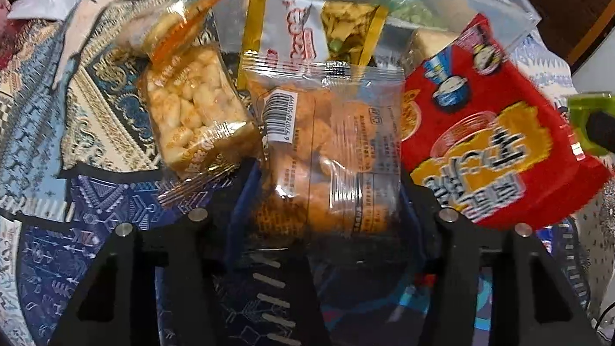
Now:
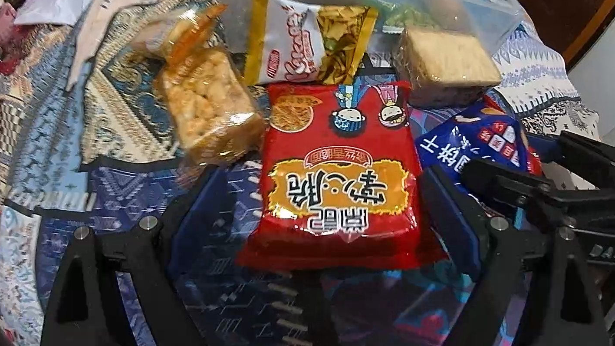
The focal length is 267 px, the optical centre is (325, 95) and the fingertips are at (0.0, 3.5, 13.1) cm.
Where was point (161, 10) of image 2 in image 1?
[151, 4]
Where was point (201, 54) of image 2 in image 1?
[189, 52]
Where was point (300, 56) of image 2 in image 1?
[301, 57]
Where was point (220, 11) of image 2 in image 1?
[211, 3]
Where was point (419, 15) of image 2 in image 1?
[429, 15]
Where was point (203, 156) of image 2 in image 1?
[188, 171]
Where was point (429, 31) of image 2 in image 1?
[440, 34]
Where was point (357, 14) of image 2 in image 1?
[366, 12]
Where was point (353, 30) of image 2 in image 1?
[361, 30]
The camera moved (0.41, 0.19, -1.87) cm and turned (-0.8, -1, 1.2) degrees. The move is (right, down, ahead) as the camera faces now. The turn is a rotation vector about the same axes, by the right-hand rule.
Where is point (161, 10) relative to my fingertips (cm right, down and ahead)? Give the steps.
Match in image 1: (151, 4)
Lens distortion: too large to triangulate
Estimated depth ≈ 21.2 cm
Right of the camera ≈ -15.8 cm
Down from the camera ≈ -8.1 cm
Offset = (right, down, depth) − fingertips = (-15.8, -8.1, 21.2) − (0.0, 3.5, 13.1) = (-15.8, -11.6, 8.1) cm
Is that point where the fingertips would close? no
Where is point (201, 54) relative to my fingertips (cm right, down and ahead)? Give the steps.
Match in image 1: (189, 52)
Lens distortion: too large to triangulate
Estimated depth ≈ 15.4 cm
Right of the camera ≈ -7.8 cm
Down from the camera ≈ -2.6 cm
Offset = (right, down, depth) − fingertips = (-7.8, -2.6, 15.4) − (0.0, 3.5, 13.1) = (-7.8, -6.1, 2.3) cm
Is that point where the fingertips would close? no
